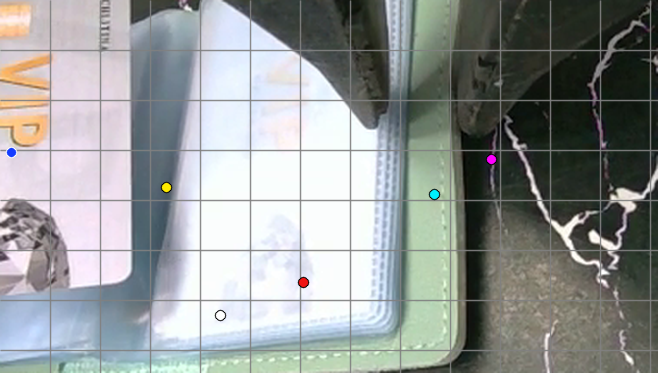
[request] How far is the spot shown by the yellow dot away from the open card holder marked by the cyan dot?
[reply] ~7.1 cm
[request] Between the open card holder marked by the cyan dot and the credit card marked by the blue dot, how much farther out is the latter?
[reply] It's 2.9 cm deeper.
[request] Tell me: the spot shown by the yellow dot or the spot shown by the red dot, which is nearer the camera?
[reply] Should be the spot shown by the red dot.
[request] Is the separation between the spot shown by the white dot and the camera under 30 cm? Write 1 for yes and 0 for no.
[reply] 1
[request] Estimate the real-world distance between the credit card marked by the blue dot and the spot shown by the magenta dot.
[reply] I get 10.3 cm.
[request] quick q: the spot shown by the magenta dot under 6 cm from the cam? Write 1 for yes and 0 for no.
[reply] 0
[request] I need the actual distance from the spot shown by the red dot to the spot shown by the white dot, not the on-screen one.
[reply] Somewhere around 2.1 cm.
